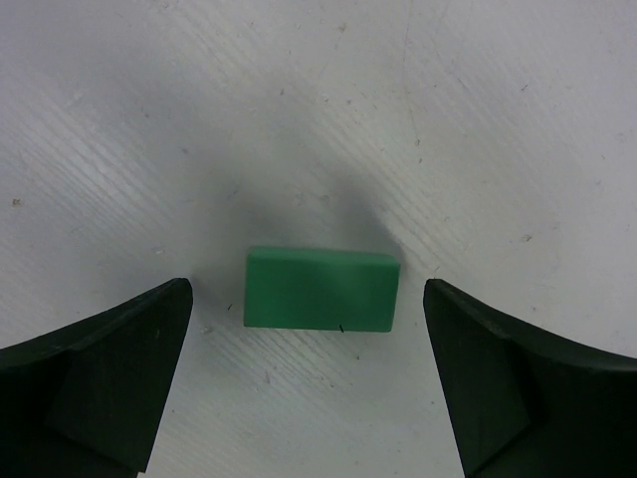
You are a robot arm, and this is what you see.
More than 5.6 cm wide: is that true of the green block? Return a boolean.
false
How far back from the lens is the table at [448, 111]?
15.1 cm
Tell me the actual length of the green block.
5.8 cm
